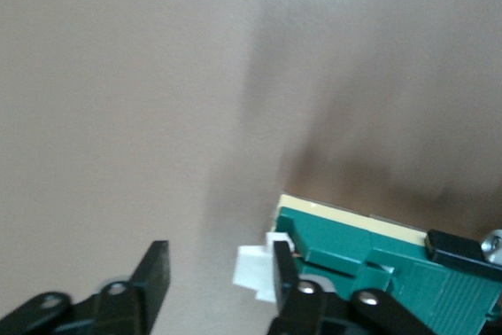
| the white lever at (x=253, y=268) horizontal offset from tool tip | Right 1.7 cm |
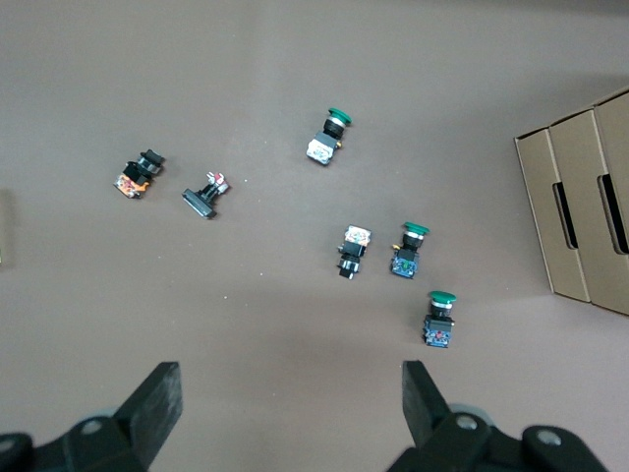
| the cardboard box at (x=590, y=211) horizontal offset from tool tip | Right 32.9 cm |
